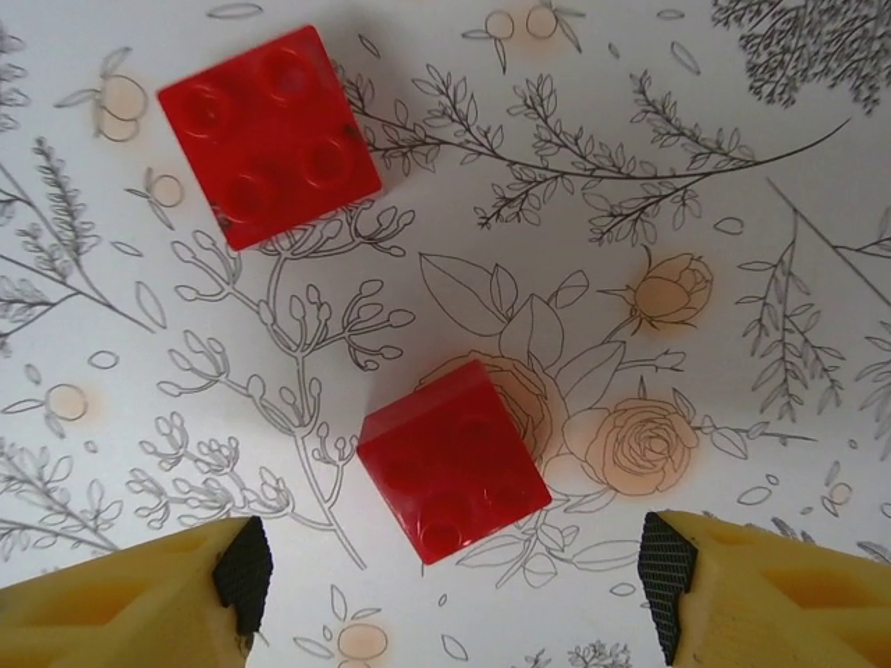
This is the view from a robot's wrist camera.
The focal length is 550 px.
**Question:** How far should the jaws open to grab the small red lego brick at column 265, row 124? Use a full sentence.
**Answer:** A grasp on the small red lego brick at column 265, row 124 requires a jaw opening of about 1.2in.

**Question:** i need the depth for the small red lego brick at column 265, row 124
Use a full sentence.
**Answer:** Seen from the camera, the small red lego brick at column 265, row 124 lies at a depth of 3.8in.

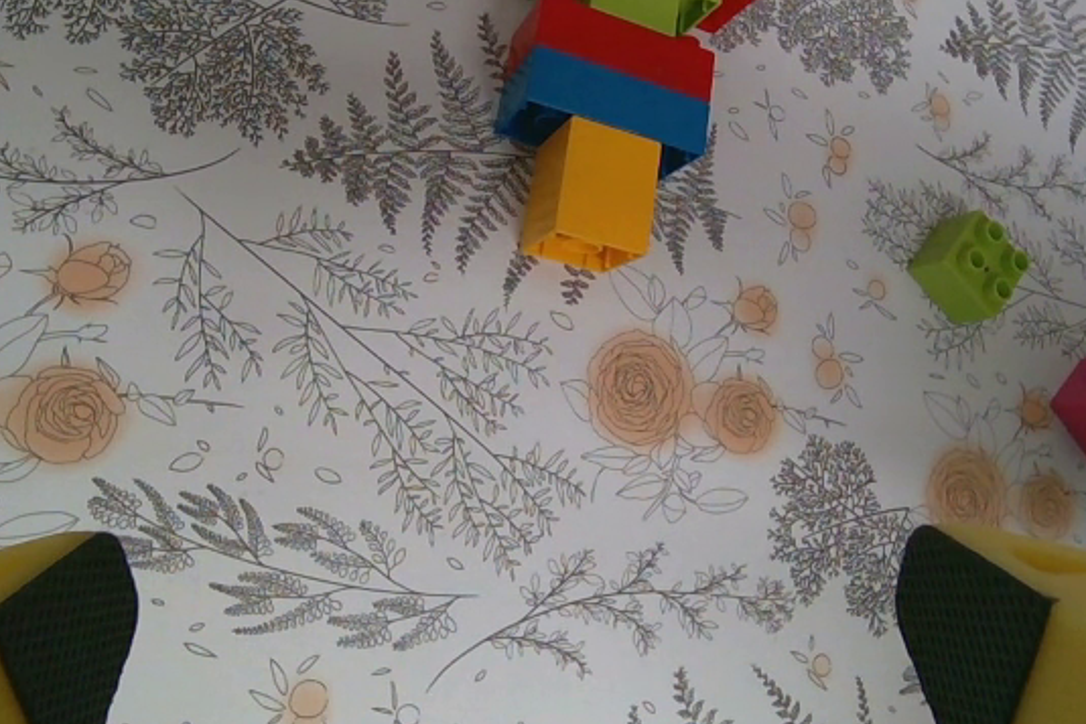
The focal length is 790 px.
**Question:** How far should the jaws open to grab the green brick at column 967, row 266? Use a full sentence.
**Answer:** A grasp on the green brick at column 967, row 266 requires a jaw opening of about 1.5in.

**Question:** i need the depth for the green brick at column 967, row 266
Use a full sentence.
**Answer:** Seen from the camera, the green brick at column 967, row 266 lies at a depth of 11.9in.

